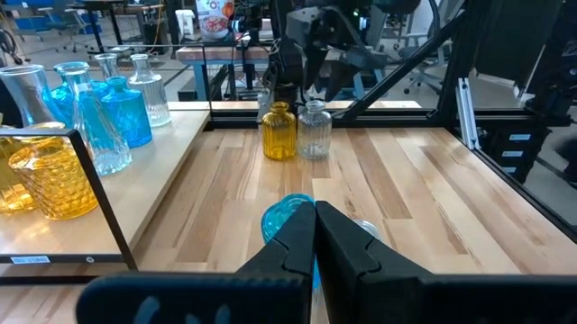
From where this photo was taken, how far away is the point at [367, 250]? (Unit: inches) Approx. 2.6 inches
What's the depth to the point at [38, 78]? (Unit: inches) Approx. 14.9 inches
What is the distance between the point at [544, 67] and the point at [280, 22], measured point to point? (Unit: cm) Approx. 56.6 centimeters
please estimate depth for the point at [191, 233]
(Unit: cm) Approx. 37.8 centimeters
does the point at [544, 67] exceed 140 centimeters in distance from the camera No
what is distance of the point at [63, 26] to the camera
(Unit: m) Approx. 4.832 meters
